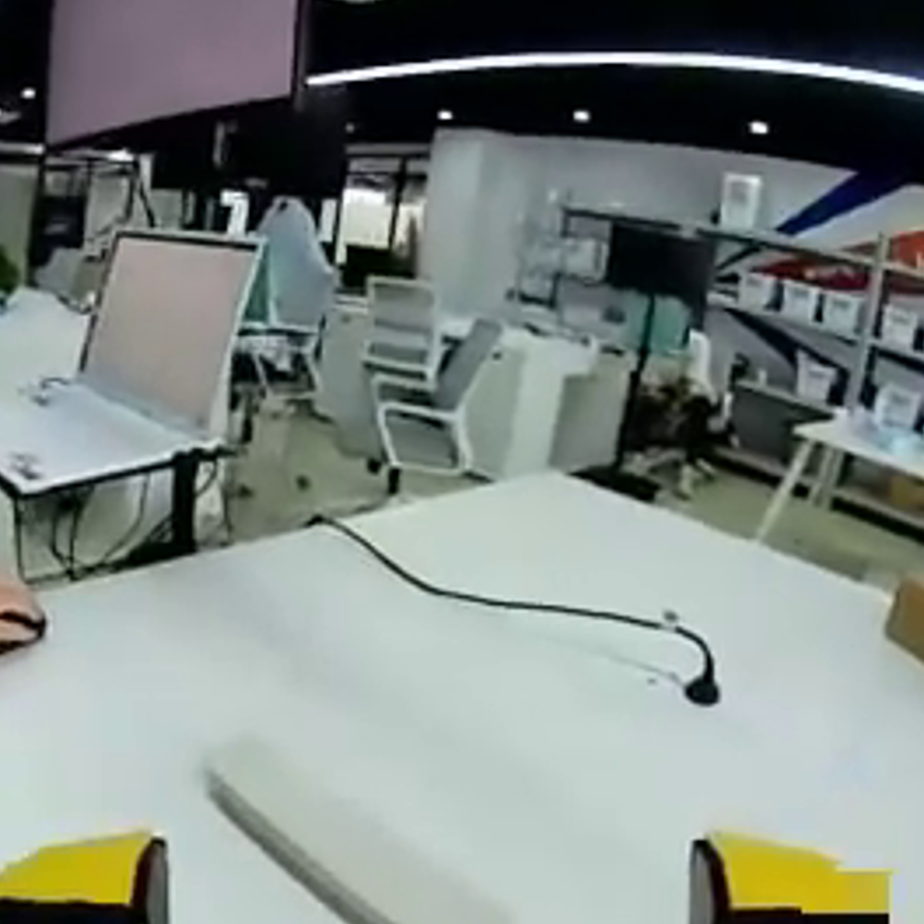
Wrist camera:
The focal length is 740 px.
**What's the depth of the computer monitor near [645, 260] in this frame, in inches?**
165.0 inches

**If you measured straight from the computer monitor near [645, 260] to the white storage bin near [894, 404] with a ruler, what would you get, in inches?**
82.7 inches

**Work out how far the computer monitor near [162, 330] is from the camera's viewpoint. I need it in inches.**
35.3 inches

